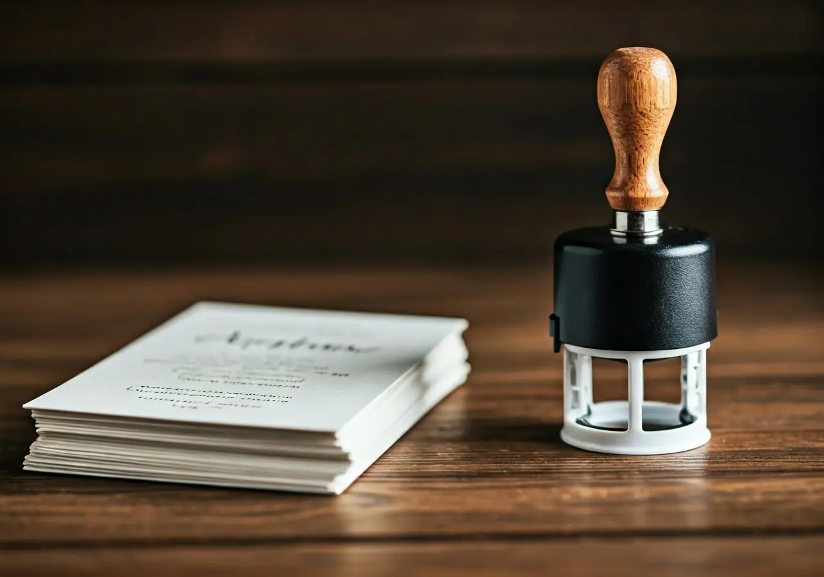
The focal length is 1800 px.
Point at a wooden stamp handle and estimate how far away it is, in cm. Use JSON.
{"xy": [636, 123], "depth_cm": 53.9}
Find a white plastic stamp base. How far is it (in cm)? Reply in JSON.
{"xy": [635, 408], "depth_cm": 54.6}
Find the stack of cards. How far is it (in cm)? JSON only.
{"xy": [252, 398], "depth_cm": 54.8}
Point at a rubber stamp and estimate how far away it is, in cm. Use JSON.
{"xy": [635, 279], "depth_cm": 53.3}
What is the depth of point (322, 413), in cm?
52.7
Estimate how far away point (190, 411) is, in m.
0.533
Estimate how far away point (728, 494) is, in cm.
52.0
